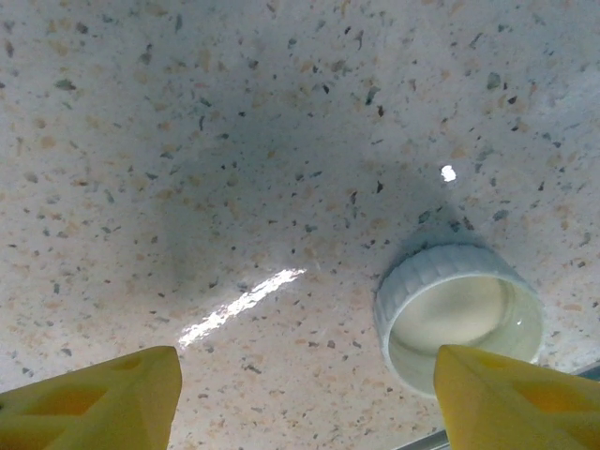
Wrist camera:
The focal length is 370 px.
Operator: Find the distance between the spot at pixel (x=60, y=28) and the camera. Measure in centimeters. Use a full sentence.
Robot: The camera sees the spot at pixel (x=60, y=28) at a depth of 7.9cm.
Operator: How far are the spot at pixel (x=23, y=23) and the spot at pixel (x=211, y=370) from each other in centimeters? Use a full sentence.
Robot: The Euclidean distance from the spot at pixel (x=23, y=23) to the spot at pixel (x=211, y=370) measures 10.2cm.
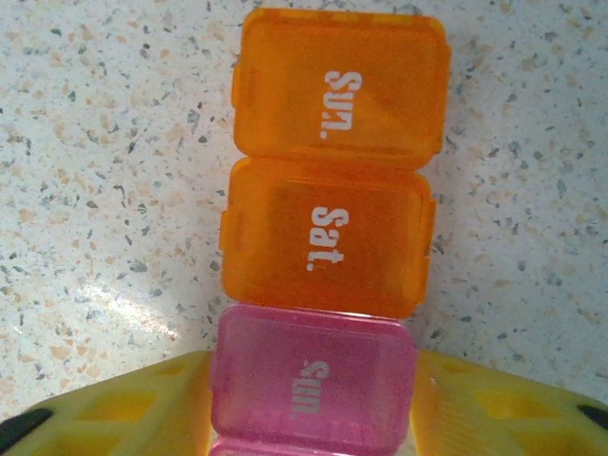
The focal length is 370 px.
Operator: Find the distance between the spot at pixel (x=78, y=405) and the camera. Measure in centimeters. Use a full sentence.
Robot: The camera sees the spot at pixel (x=78, y=405) at a depth of 6.5cm.
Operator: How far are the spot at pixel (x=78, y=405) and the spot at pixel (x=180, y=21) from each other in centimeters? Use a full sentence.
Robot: The Euclidean distance from the spot at pixel (x=78, y=405) to the spot at pixel (x=180, y=21) measures 9.0cm.
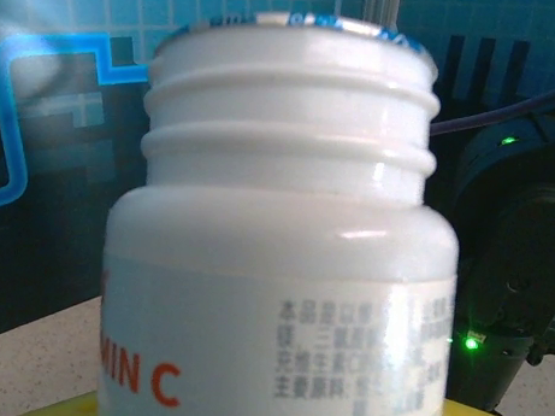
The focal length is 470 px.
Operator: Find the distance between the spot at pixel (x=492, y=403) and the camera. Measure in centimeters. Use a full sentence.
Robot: The camera sees the spot at pixel (x=492, y=403) at a depth of 22.0cm.
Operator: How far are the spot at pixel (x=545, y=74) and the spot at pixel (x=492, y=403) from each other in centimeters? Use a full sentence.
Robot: The Euclidean distance from the spot at pixel (x=545, y=74) to the spot at pixel (x=492, y=403) measures 53.3cm.
